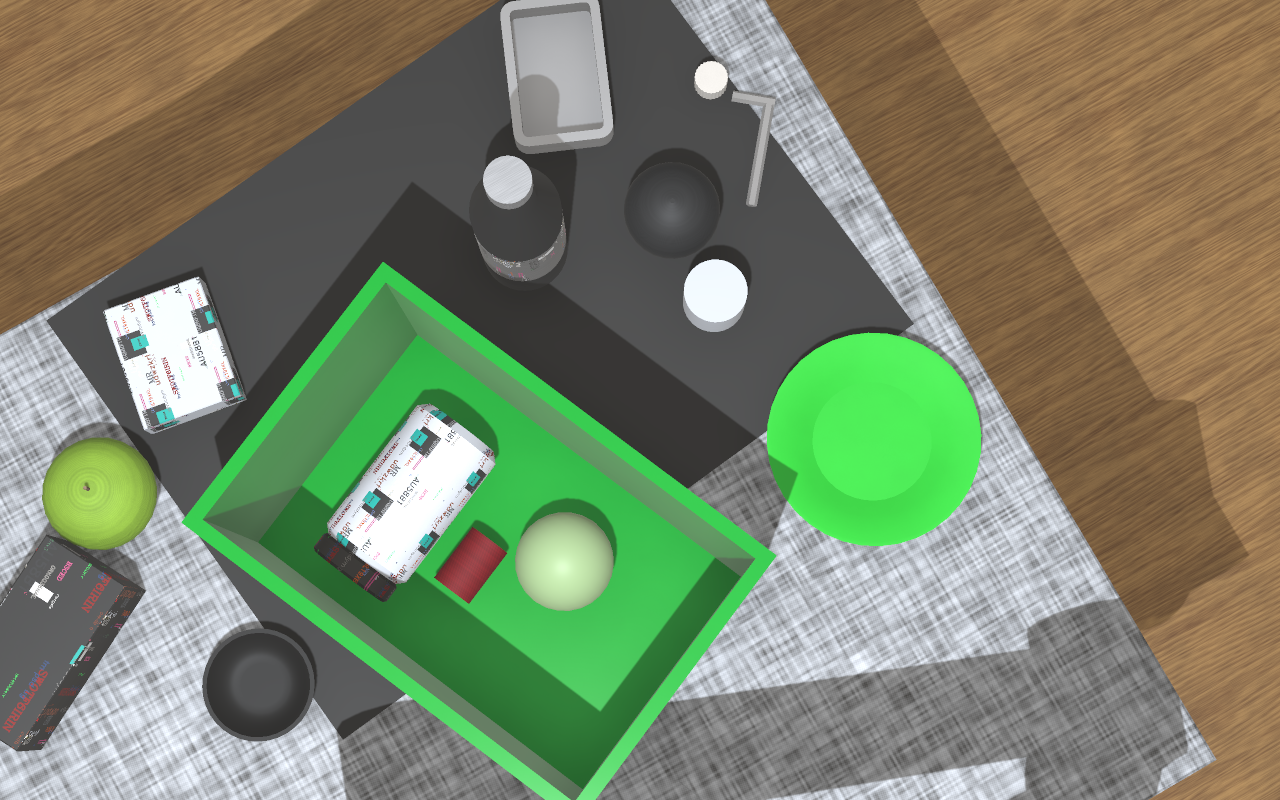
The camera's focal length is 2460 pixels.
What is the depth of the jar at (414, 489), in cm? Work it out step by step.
Actual size: about 12.5 cm
Opposite edges: (348, 576), (462, 427)
Size in the image = sqrt((462 - 348)^2 + (576 - 427)^2) = 188 px
Depth = focal length * actual size / size in the image = 2460 * 12.5 / 188 = 163.6 cm
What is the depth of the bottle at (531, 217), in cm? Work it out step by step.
Actual size: about 5.7 cm
Opposite edges: (476, 236), (561, 208)
Size in the image = sqrt((561 - 476)^2 + (236 - 208)^2) = 89 px
Depth = focal length * actual size / size in the image = 2460 * 5.7 / 89 = 157.6 cm
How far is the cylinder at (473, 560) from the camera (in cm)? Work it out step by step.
Actual size: about 4.3 cm
Opposite edges: (451, 590), (489, 540)
Size in the image = sqrt((489 - 451)^2 + (590 - 540)^2) = 63 px
Depth = focal length * actual size / size in the image = 2460 * 4.3 / 63 = 167.9 cm
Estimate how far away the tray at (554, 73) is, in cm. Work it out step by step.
Actual size: about 7.0 cm
Opposite edges: (507, 79), (606, 67)
Size in the image = sqrt((606 - 507)^2 + (79 - 67)^2) = 100 px
Depth = focal length * actual size / size in the image = 2460 * 7.0 / 100 = 172.2 cm
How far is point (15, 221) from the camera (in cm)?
259.1
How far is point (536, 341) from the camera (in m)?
1.72
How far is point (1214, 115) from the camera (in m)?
2.60
